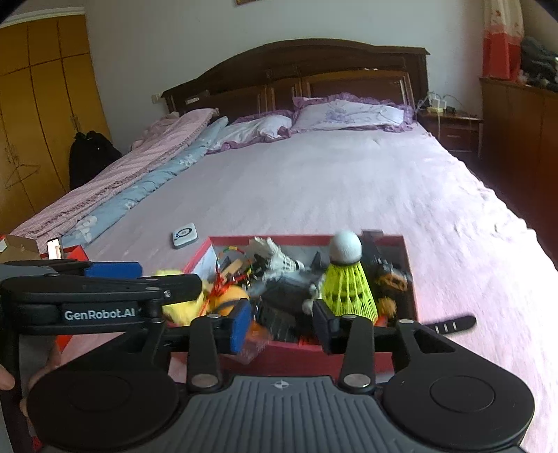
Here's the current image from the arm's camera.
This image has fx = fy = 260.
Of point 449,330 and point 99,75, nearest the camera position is point 449,330.
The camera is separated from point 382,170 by 29.2 inches.
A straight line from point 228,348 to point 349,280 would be 5.3 inches long.
